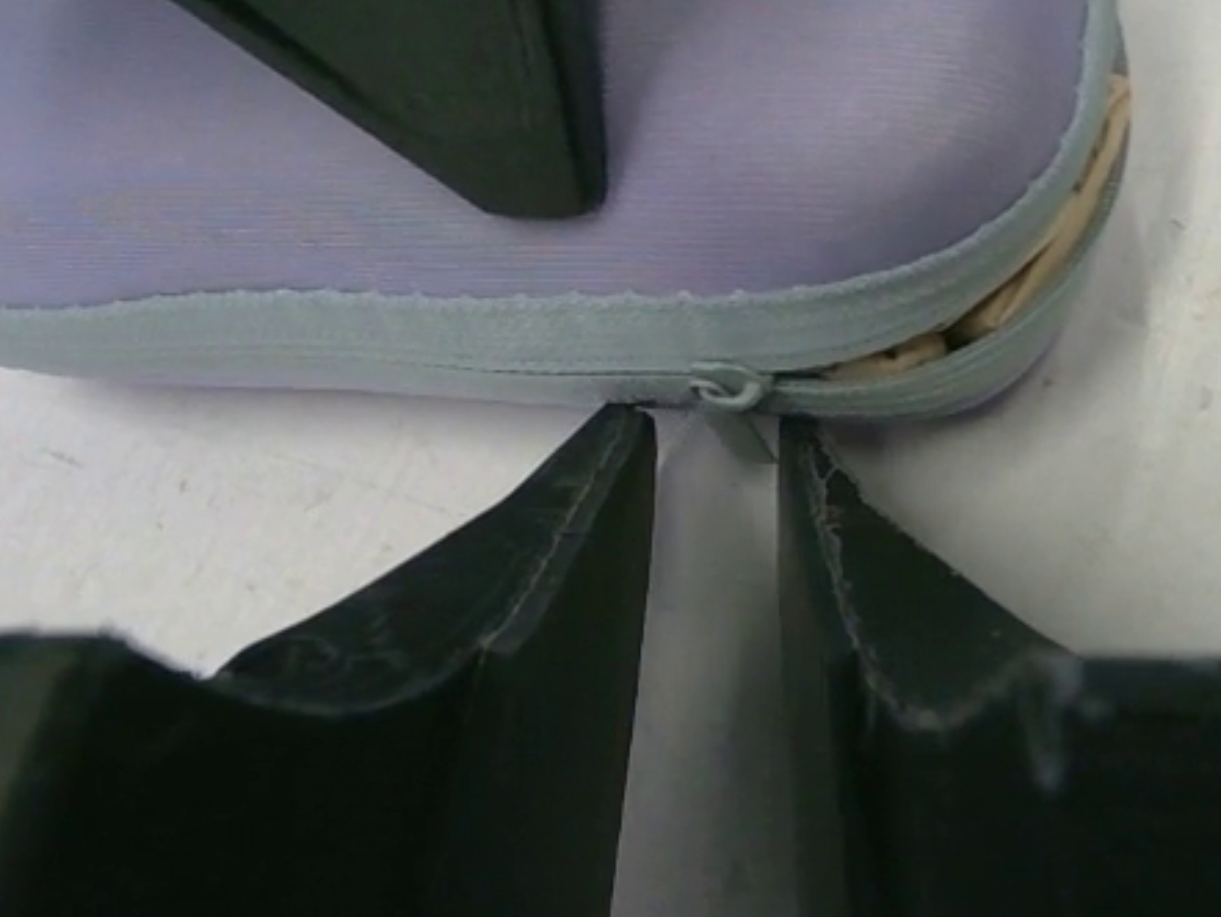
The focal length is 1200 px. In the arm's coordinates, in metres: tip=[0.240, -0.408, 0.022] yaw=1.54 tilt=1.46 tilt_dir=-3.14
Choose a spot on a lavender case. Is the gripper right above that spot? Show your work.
Lavender case: pixel (830, 9)
Where the gripper would land: (709, 435)
Offset right in the image ≈ 0.027 m
Offset up in the image ≈ 0.019 m
Image right, in the arm's axes = (cos(yaw), sin(yaw)) = (cos(1.54), sin(1.54)) = (0.031, 1.000)
Image up, in the arm's axes = (-sin(yaw), cos(yaw)) = (-1.000, 0.031)
Move = offset right × image right + offset up × image up = 0.027 × (0.031, 1.000) + 0.019 × (-1.000, 0.031) = (-0.018, 0.028) m
New position = tip + move = (0.240, -0.408) + (-0.018, 0.028) = (0.222, -0.380) m
Distance to move = √((-0.018)² + 0.028²) = 0.033 m
Lined up (within 0.02 m)? 0.033 ≥ 0.02, so no
